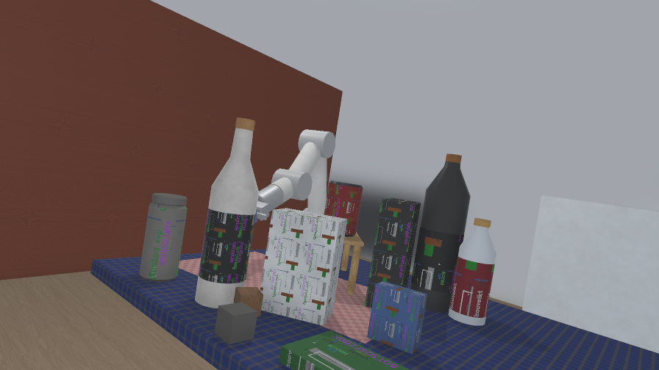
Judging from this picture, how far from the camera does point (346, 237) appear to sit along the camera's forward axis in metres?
0.81

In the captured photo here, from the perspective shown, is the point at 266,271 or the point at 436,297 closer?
the point at 266,271

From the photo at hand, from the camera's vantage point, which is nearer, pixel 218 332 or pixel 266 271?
pixel 218 332

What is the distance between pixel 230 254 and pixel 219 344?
15.1cm

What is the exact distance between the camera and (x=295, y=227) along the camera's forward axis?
0.62 m

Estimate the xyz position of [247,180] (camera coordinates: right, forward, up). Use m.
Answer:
(-0.130, 0.627, 0.008)

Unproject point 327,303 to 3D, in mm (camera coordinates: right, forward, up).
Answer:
(-3, 619, -186)

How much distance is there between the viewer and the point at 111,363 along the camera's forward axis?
83.25 inches

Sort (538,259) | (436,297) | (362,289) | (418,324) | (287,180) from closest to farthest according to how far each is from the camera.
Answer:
(418,324) → (436,297) → (362,289) → (287,180) → (538,259)

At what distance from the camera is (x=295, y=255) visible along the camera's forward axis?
622mm

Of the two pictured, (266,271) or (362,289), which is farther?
(362,289)

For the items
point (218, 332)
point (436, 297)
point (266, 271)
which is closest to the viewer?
point (218, 332)

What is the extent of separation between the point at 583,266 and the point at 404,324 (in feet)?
4.42

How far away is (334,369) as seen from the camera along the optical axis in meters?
0.44

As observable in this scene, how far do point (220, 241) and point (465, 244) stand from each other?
0.45m

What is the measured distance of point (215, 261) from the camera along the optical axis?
0.61 metres

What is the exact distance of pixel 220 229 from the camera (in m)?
0.61

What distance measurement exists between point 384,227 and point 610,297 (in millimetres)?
1284

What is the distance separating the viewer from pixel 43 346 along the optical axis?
2.17 metres

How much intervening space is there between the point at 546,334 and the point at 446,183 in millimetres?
334

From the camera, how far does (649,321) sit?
142.3cm

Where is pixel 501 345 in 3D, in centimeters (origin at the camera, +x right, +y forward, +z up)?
(28.1, 64.7, -26.3)

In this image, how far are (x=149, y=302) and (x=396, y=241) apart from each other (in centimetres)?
42.2
